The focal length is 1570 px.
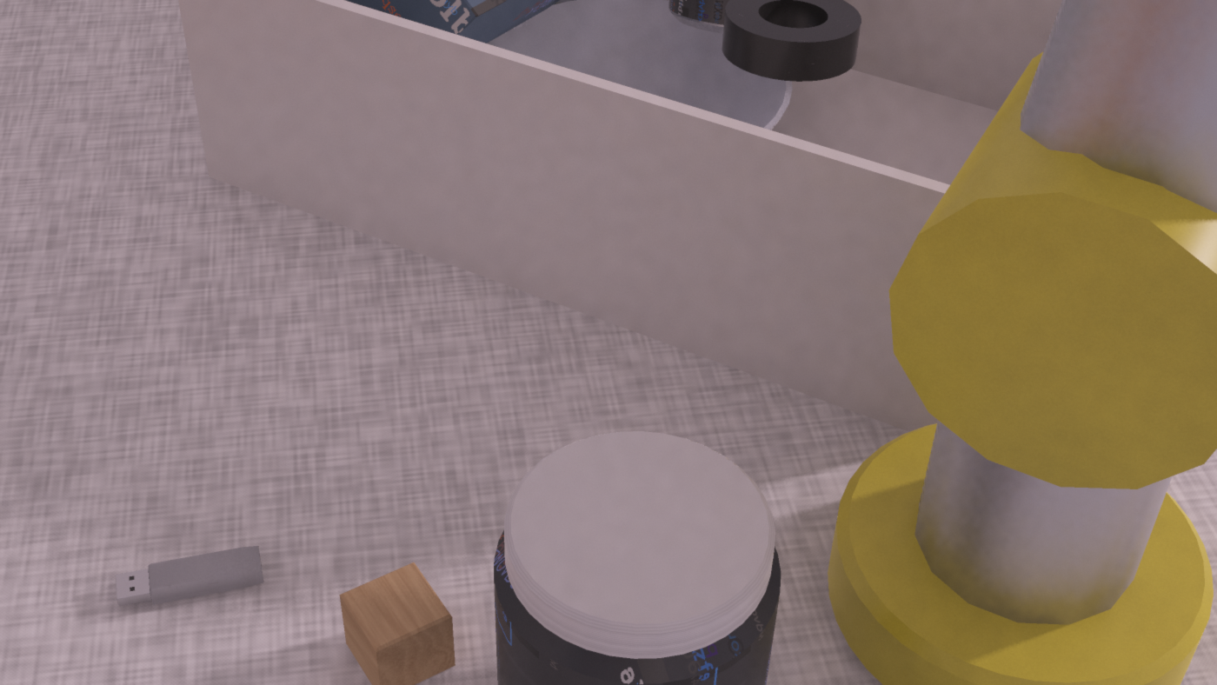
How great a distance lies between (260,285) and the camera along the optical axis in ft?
2.348

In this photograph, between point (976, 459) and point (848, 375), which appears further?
point (848, 375)

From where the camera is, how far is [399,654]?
0.535m

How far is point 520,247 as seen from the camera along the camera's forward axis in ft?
2.301

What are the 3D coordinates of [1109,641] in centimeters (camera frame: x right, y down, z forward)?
(16.9, 10.1, 52.9)

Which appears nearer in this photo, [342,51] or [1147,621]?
[1147,621]

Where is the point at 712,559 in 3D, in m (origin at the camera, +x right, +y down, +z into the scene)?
(0.030, 0.062, 0.451)

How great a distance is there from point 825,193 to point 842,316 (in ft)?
0.190

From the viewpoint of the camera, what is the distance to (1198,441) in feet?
1.425

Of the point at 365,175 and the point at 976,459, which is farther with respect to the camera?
the point at 365,175

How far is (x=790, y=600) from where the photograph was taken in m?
0.584

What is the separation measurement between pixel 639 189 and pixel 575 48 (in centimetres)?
20.8

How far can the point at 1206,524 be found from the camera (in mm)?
618

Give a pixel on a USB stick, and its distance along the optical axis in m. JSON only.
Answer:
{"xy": [191, 576], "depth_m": 0.575}

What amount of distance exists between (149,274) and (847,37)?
1.100 feet

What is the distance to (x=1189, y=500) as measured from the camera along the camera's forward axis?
0.628m

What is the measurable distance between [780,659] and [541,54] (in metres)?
0.383

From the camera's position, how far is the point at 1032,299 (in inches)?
17.07
